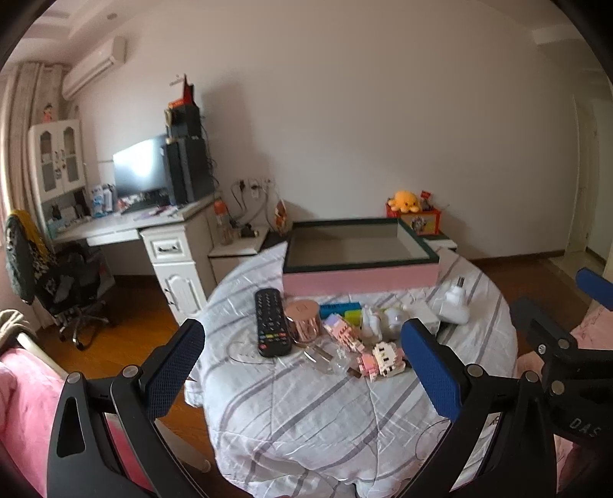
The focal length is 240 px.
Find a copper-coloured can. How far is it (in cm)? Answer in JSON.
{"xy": [304, 321], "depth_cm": 28.0}
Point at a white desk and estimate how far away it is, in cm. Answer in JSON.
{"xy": [169, 230], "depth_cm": 102.2}
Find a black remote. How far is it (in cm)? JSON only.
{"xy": [271, 323], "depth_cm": 32.2}
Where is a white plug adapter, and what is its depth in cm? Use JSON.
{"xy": [454, 307], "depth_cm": 27.2}
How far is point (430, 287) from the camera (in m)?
0.377
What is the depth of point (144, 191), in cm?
131.5
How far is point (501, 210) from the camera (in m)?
1.416
